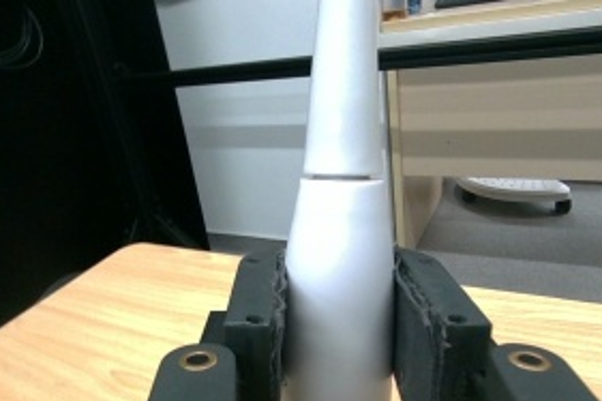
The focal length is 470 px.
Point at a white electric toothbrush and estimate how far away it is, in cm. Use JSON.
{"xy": [339, 279], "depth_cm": 9.1}
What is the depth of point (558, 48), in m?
0.803
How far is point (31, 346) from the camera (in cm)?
40.6
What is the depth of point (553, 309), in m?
0.343
